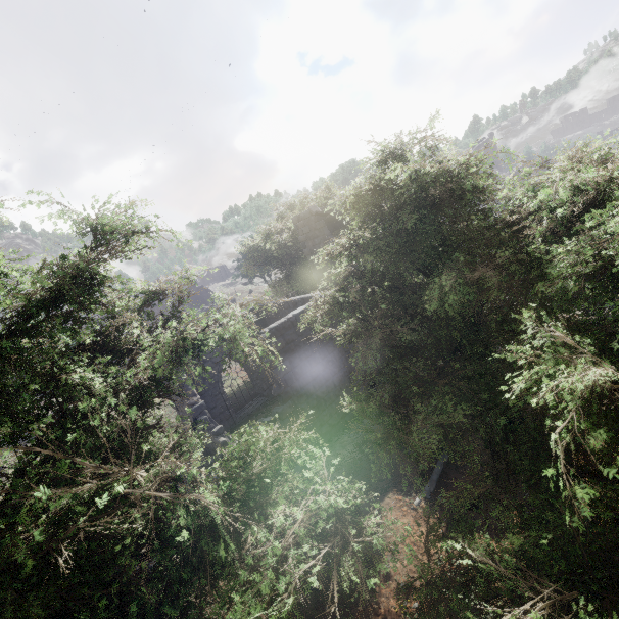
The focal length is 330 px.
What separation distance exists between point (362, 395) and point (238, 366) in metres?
19.9

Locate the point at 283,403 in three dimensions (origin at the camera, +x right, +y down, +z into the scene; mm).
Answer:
(-855, 3128, 10748)

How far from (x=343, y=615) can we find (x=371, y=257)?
734cm

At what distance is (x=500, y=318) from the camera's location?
4476 mm

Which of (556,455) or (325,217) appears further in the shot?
(325,217)

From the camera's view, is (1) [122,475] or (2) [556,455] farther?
(2) [556,455]

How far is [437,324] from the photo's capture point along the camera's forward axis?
22.5 ft

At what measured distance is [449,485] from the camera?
863 cm

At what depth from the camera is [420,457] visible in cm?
454

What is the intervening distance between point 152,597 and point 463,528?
3911 millimetres

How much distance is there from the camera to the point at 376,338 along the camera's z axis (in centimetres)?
564

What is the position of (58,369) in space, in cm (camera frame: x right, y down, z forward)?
(-355, 85, 468)

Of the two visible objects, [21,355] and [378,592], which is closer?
[21,355]

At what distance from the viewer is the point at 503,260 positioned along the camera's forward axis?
4.65 m

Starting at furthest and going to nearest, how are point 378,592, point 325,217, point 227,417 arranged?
1. point 325,217
2. point 227,417
3. point 378,592

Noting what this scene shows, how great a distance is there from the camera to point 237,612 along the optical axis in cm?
245

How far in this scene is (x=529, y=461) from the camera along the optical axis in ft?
13.5

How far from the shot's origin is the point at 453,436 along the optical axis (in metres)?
5.39

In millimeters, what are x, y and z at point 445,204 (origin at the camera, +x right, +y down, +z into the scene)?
(2188, -1673, 5231)

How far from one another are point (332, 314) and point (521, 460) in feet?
15.5

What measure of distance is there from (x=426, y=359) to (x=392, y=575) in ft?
16.1

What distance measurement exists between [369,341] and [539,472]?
2.87m

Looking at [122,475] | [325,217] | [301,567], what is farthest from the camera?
[325,217]
